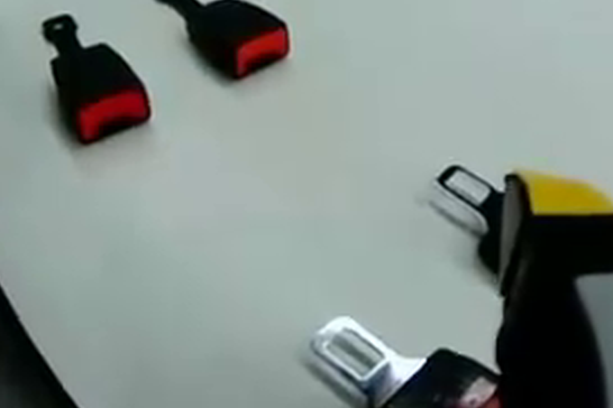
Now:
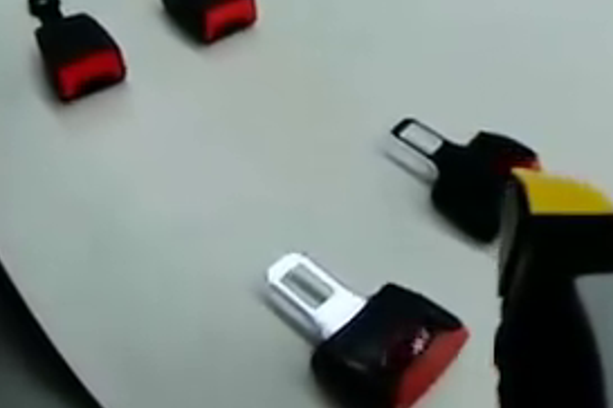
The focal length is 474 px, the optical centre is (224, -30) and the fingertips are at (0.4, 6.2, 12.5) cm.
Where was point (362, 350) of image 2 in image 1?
out of view
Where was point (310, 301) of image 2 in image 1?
[359, 368]
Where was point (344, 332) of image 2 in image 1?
[394, 400]
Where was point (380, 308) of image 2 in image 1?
[431, 374]
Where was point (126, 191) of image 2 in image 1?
[154, 245]
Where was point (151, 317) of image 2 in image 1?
[186, 383]
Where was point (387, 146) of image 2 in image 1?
[432, 196]
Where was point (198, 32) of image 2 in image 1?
[227, 66]
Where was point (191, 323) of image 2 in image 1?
[230, 391]
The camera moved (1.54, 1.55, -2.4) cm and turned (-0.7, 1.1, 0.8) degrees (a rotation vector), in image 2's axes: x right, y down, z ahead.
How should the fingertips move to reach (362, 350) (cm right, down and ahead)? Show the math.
In image 1: out of view, so can't triangulate
Depth: about 12.3 cm
Right of the camera: about 4.9 cm
Down from the camera: about 13.6 cm
From the fingertips = (right, down, depth) - fingertips = (4.9, 13.6, 12.3) - (0.4, 6.2, 12.5) = (4.5, 7.4, -0.2) cm
Between the fingers? no
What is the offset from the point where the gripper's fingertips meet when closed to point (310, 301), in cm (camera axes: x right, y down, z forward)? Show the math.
In image 1: (359, 368)
Lens distortion: too large to triangulate
Depth: about 16.0 cm
Right of the camera: about 3.6 cm
Down from the camera: about 13.8 cm
From the fingertips = (right, down, depth) - fingertips = (3.6, 13.8, 16.0) - (0.4, 6.2, 12.5) = (3.2, 7.6, 3.5) cm
Between the fingers? no
